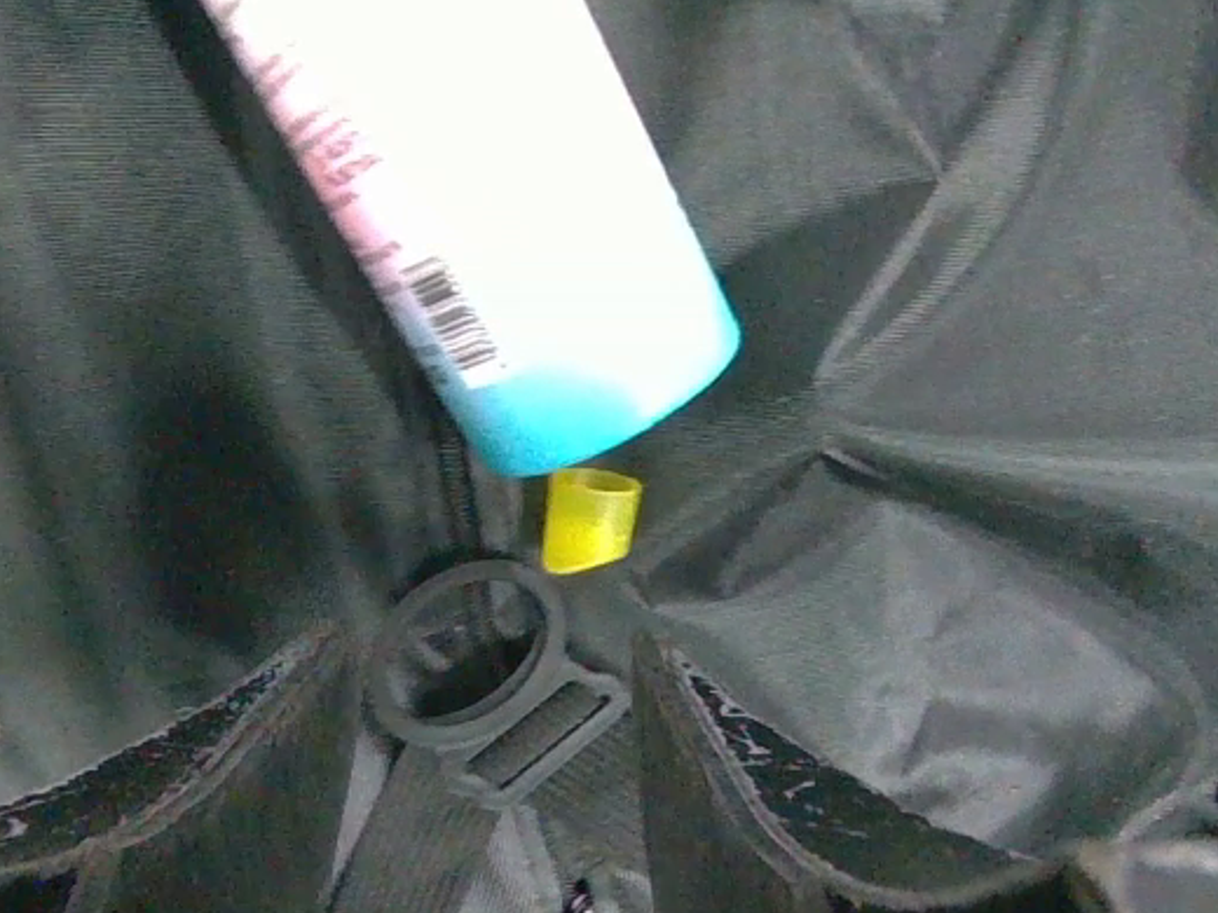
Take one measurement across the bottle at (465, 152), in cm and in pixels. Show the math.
Physical span ~ 4.3 cm
Edges: (338, 228), (612, 66)
Apparent span = sqrt((612 - 338)**2 + (228 - 66)**2) = 318 px
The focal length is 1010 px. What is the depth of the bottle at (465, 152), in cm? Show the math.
Depth = focal length * physical span / apparent span = 1010 * 4.3 / 318 = 13.7 cm
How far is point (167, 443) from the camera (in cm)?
16.2
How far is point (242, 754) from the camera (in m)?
0.090
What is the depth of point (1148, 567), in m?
0.178
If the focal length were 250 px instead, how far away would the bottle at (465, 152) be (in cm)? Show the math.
Depth = focal length * physical span / apparent span = 250 * 4.3 / 318 = 3.4 cm
